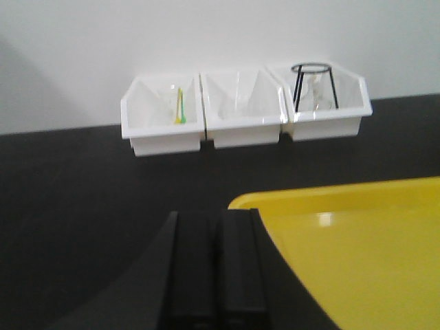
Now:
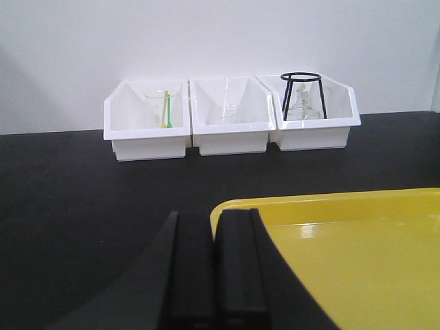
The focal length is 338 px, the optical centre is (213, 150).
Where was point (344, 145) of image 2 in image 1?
[356, 134]
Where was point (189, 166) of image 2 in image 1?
[204, 159]
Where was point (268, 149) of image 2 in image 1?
[280, 140]
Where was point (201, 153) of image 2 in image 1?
[216, 146]
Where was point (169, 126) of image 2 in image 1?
[183, 120]
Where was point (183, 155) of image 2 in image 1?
[198, 149]
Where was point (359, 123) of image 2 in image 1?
[370, 113]
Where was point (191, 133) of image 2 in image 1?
[205, 128]
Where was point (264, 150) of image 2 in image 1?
[276, 141]
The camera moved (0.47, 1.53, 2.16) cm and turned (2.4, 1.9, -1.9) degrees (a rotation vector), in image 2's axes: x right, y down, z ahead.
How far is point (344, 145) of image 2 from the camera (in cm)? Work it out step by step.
In image 1: (356, 134)
Lens distortion: small
Without the rotation = (356, 134) rotated by (-2.4, -1.9, 1.9) degrees = (343, 153)
Disparity in y = 153 − 145 = 8 px, too small to triangulate
Depth by eye ≈ 67.3 cm
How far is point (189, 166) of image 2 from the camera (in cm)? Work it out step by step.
In image 1: (204, 159)
Lens distortion: small
Without the rotation = (204, 159) rotated by (-2.4, -1.9, 1.9) degrees = (192, 173)
Disparity in y = 173 − 166 = 7 px, too small to triangulate
Depth by eye ≈ 61.8 cm
